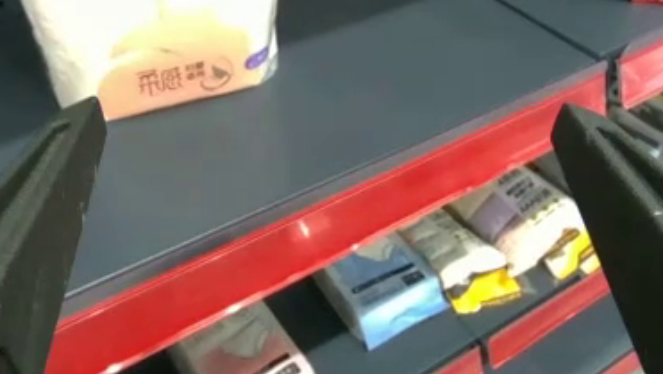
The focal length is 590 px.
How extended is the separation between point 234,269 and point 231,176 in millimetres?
58

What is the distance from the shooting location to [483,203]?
0.853m

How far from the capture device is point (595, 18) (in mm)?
499

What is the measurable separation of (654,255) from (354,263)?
2.255ft

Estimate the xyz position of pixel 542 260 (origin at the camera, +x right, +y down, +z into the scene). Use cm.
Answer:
(28.7, 9.9, 83.8)

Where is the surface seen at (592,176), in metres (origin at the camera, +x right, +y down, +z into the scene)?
(0.051, -0.002, 0.118)

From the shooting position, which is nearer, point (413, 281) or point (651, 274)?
point (651, 274)

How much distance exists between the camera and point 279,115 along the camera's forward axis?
1.324 feet

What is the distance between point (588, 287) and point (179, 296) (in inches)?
26.83

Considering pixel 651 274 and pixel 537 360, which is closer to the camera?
pixel 651 274

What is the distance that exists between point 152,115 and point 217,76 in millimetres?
53

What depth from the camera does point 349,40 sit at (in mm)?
472

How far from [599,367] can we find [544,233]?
1.688ft

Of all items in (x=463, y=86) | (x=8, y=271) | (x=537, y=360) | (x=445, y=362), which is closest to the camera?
(x=8, y=271)

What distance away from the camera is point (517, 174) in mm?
856

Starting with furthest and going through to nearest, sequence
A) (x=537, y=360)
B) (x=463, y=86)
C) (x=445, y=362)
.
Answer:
(x=537, y=360) → (x=445, y=362) → (x=463, y=86)

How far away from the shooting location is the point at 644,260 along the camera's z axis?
0.335ft

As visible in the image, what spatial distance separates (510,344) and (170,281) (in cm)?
59.0

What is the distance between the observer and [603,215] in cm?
11.5

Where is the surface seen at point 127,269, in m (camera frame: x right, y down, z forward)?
(-0.111, 0.044, 0.314)

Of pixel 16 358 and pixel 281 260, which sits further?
pixel 281 260

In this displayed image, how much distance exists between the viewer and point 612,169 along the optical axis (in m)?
0.111

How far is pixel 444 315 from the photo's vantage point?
0.784m
